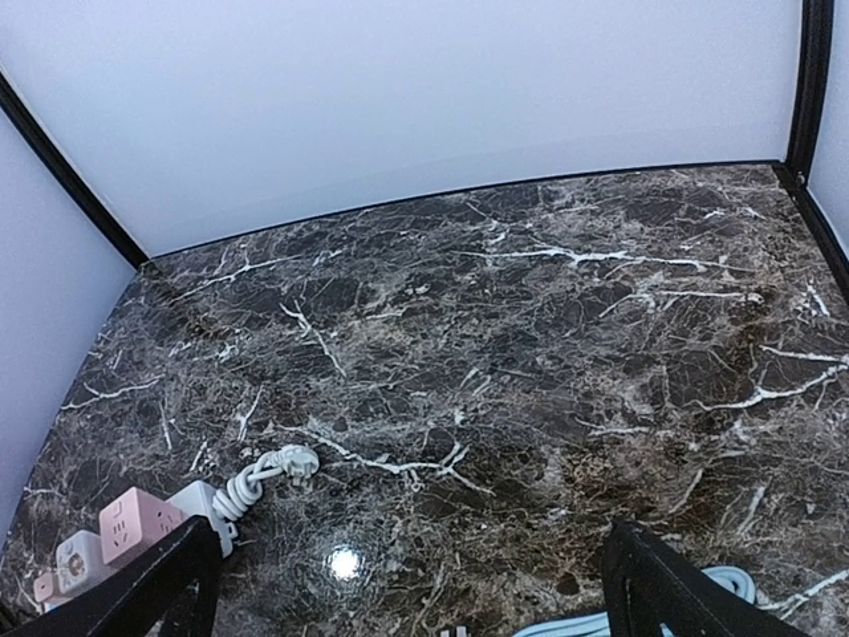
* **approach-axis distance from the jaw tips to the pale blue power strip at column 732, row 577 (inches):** 2
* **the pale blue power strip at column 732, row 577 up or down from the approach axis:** down
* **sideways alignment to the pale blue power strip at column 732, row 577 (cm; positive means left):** -21
